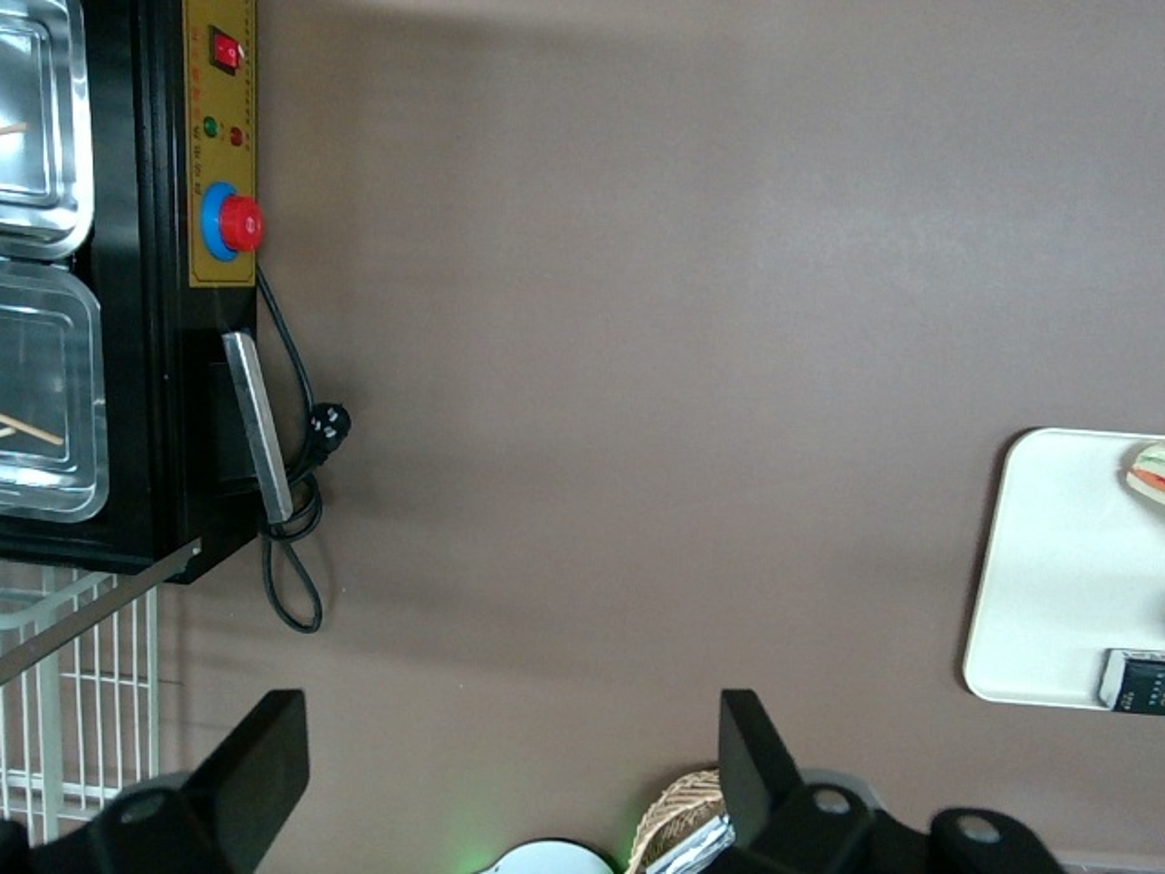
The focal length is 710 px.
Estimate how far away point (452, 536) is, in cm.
63.7
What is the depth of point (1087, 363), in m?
0.576
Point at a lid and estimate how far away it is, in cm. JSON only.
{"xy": [55, 454], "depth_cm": 49.3}
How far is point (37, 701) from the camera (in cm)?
64.3
